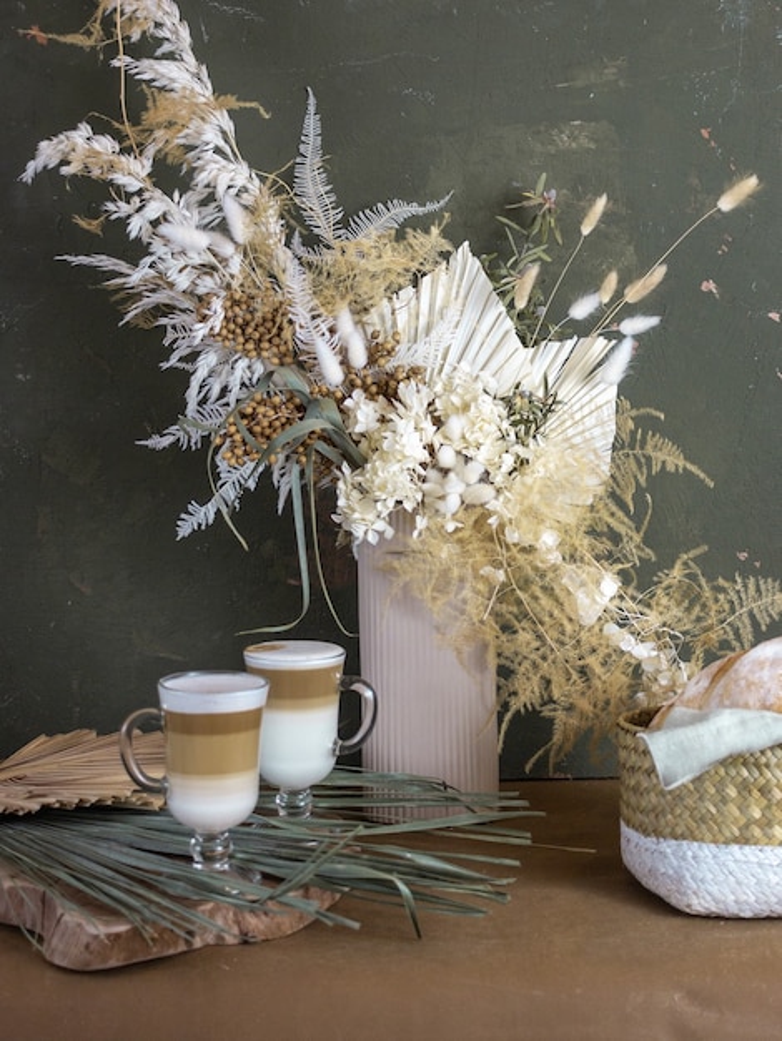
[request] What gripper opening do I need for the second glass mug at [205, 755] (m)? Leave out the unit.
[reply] 0.10
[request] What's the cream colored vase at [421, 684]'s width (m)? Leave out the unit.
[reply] 0.11
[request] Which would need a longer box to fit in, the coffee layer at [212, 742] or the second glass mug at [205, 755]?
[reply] second glass mug
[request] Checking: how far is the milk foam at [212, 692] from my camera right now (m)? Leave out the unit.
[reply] 1.22
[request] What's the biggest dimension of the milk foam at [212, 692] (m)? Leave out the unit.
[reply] 0.08
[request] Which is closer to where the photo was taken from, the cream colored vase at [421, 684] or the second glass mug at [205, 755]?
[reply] second glass mug
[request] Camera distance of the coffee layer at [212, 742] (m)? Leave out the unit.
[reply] 1.22
